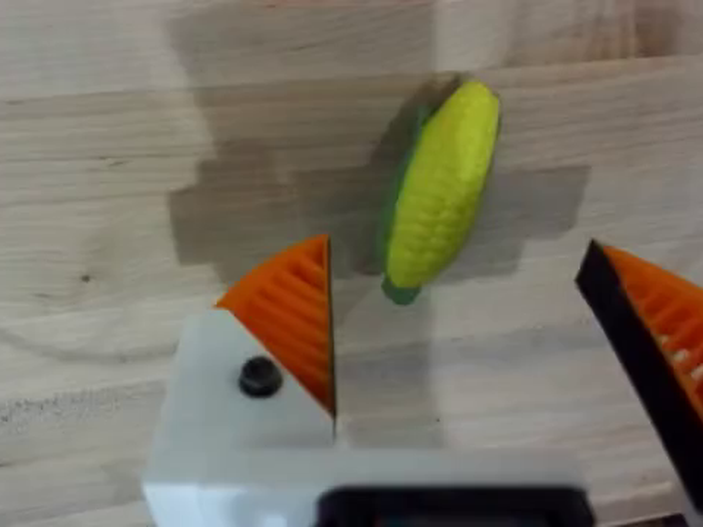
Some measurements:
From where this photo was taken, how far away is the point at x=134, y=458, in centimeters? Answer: Roughly 25.6 cm from the viewpoint.
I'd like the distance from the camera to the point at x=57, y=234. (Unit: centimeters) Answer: Roughly 20.1 cm.
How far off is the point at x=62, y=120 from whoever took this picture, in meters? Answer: The depth is 0.188 m.
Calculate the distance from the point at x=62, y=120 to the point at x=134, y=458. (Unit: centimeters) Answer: About 16.2 cm apart.
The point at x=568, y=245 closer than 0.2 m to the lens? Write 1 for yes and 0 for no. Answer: 0
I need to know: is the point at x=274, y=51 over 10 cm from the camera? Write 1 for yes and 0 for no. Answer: 1
